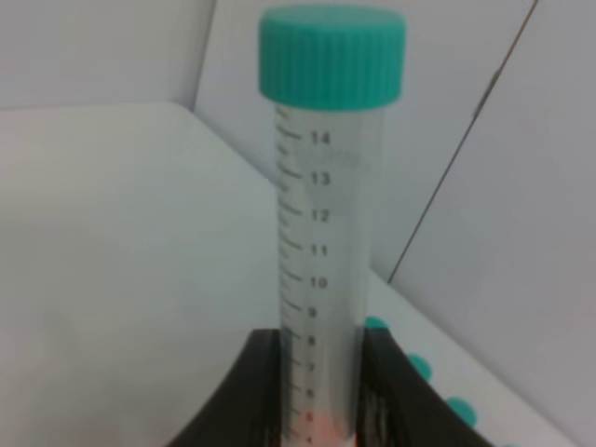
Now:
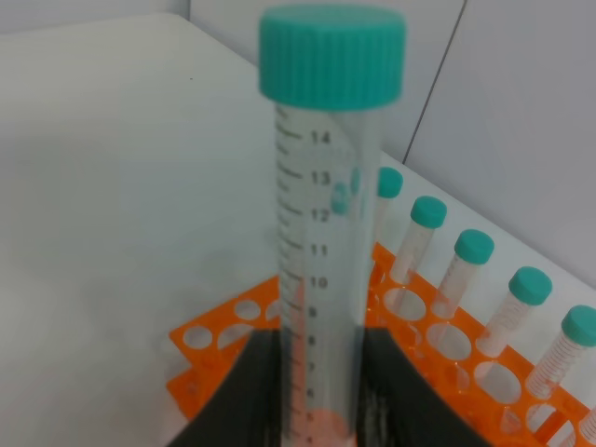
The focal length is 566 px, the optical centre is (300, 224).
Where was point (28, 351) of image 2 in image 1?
out of view
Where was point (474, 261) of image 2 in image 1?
hidden
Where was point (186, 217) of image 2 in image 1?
[165, 329]
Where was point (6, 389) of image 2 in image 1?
out of view
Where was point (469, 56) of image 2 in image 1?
[462, 195]
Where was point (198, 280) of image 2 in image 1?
[168, 405]
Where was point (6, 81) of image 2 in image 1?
[1, 164]
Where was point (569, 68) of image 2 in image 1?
[558, 224]
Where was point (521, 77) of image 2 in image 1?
[510, 224]
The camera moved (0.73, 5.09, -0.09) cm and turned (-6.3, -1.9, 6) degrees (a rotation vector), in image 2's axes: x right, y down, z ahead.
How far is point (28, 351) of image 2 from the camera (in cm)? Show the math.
In image 1: out of view, so can't triangulate
Depth by eye ≈ 35.6 cm
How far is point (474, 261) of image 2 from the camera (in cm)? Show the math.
In image 1: hidden, so can't triangulate
Depth by eye ≈ 33.0 cm
